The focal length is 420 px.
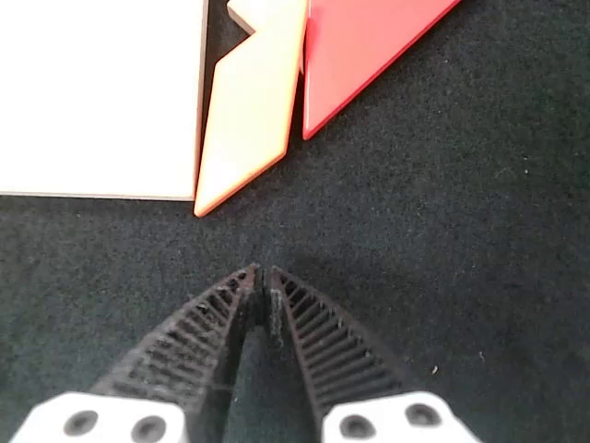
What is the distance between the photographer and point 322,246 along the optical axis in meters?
0.137

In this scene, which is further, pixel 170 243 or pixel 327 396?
pixel 170 243

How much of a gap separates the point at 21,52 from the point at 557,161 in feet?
0.597

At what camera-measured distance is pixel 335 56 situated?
137mm

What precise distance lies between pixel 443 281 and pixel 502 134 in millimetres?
54

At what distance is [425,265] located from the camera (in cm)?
13.8

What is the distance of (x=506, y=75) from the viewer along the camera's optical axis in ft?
0.474

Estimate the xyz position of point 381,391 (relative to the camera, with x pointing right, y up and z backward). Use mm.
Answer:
(18, -34, -82)

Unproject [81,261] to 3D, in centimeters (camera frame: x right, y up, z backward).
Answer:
(-6.6, -1.5, -13.3)

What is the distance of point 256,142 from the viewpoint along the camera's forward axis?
130 millimetres

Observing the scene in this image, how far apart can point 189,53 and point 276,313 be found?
89mm

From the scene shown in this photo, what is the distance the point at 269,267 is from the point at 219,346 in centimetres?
4.5

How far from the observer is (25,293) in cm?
13.2

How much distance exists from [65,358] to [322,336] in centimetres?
8.5

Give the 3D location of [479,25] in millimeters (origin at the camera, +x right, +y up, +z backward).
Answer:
(66, 66, -146)

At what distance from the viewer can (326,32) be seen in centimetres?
13.8

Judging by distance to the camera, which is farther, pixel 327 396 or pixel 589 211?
pixel 589 211

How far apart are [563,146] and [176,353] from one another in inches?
5.49

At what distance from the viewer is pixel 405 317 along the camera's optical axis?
136 mm

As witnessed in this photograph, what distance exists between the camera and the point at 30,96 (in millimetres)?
136

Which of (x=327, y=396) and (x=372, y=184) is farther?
(x=372, y=184)
